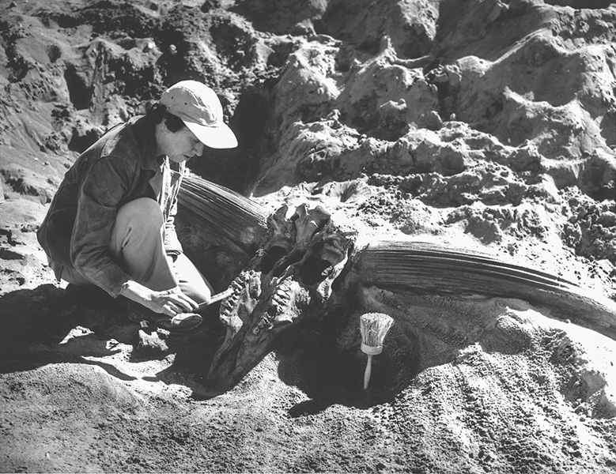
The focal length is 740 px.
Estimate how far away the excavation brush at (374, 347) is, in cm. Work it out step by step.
Edges: (392, 317), (363, 388)
Actual span across the view ~ 39.8 cm
Span in pixels = sqrt((392 - 363)**2 + (388 - 317)**2) = 77 px
Distance = focal length * actual span / span in pixels = 740 * 39.8 / 77 = 382.5 cm
